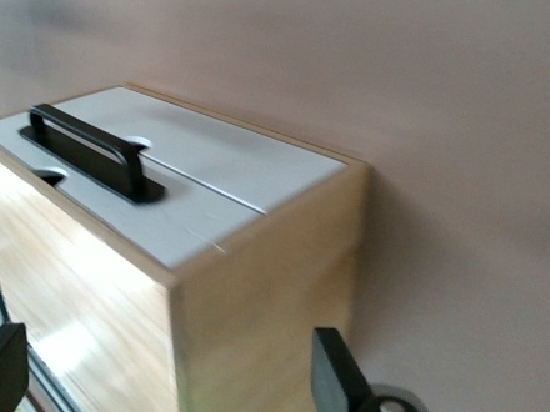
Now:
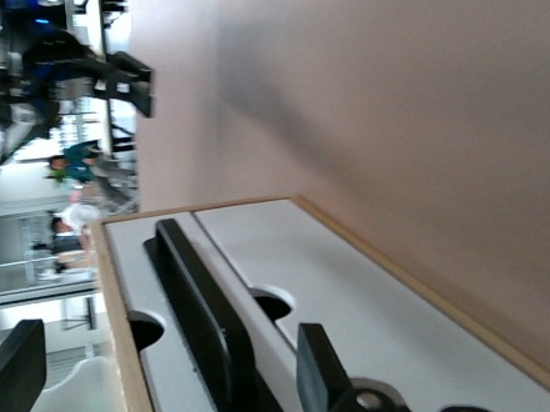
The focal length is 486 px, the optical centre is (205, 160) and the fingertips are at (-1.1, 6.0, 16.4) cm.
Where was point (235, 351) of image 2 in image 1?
[130, 160]
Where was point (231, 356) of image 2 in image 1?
[129, 163]
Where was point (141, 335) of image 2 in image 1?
[49, 182]
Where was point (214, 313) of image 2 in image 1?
[109, 144]
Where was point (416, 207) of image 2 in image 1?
[216, 66]
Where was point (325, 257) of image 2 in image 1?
[163, 114]
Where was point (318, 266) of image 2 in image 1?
[160, 120]
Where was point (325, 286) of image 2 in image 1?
[168, 129]
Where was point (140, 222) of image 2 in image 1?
[5, 120]
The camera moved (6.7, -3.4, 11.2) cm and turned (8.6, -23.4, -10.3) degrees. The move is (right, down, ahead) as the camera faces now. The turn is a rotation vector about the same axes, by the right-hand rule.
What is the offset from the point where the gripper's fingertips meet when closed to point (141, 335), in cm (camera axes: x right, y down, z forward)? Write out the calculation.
In image 1: (49, 182)
Lens distortion: small
Corrected for the turn = (49, 182) rotated by (-8.6, 23.4, 10.3) degrees = (243, 244)
Parallax in x = 243 − 141 = 102 px
Pixels from centre = 243 − 205 = 38 px
Depth = (focal length × move right − pixels from centre × move ahead) ÷ parallax = (486 × 6.7 − 38 × 11.2) ÷ 102 = (3256.2 − 425.6) ÷ 102 = 2830.6 ÷ 102 = 27.8 cm
Right of the camera = (x − centre x) × depth ÷ focal length = (141 − 205) × 27.8 ÷ 486 = -3.7 cm
Down from the camera = (y − centre y) × depth ÷ focal length = (335 − 160) × 27.8 ÷ 486 = 10.0 cm
Offset = (right, down, depth) − fingertips = (-3.7, 10.0, 27.8) − (-1.1, 6.0, 16.4) = (-2.6, 4.0, 11.4) cm
If I closed now, would that point be between the fingertips? no
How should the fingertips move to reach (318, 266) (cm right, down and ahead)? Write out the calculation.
In image 1: (160, 120)
Lens distortion: small
Corrected for the turn = (160, 120) rotated by (-8.6, 23.4, 10.3) degrees = (365, 204)
Parallax in y = 204 − 266 = -62 px
Pixels from centre = 204 − 160 = 44 px
Depth = (focal length × move down − pixels from centre × move ahead) ÷ parallax = (486 × (-3.4) − 44 × 11.2) ÷ (-62) = (-1652.4 − 492.8) ÷ (-62) = -2145.2 ÷ (-62) = 34.6 cm
Right of the camera = (x − centre x) × depth ÷ focal length = (318 − 205) × 34.6 ÷ 486 = 8.0 cm
Down from the camera = (y − centre y) × depth ÷ focal length = (266 − 160) × 34.6 ÷ 486 = 7.5 cm
Offset = (right, down, depth) − fingertips = (8.0, 7.5, 34.6) − (-1.1, 6.0, 16.4) = (9.1, 1.5, 18.2) cm
If I closed now, would that point be between the fingertips? no
